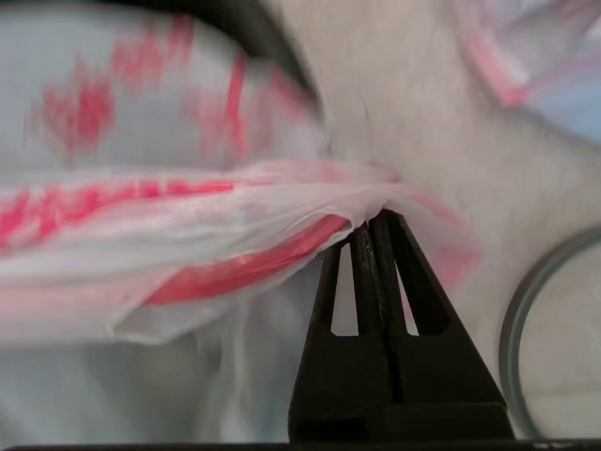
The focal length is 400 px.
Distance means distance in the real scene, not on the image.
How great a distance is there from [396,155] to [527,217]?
0.130 m

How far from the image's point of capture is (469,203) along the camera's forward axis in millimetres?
354

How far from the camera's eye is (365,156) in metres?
0.371

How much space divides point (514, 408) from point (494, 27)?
1.092 ft

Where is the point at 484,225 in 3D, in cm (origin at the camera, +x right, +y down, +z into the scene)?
(16.7, 0.0, 35.1)

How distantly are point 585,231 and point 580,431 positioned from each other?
0.605 ft

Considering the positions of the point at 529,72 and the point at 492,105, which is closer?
the point at 529,72

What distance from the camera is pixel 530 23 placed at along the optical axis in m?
0.310

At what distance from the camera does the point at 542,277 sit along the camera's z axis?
0.338 m

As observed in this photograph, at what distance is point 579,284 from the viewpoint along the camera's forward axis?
1.090ft

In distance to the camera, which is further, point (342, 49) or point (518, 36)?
point (342, 49)

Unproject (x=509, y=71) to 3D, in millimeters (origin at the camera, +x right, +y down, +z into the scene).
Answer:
(167, -123, 306)

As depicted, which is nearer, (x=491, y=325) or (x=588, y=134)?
(x=588, y=134)

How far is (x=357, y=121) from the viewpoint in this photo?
37.3cm

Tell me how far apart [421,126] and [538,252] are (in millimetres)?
154

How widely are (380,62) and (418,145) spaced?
0.084 m

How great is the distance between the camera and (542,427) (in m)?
0.338

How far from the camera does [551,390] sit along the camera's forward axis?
0.337 meters

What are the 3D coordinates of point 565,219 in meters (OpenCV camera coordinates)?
(0.234, -0.005, 0.335)

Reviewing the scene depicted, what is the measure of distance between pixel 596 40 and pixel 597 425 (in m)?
0.321

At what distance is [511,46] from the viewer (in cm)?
31.7
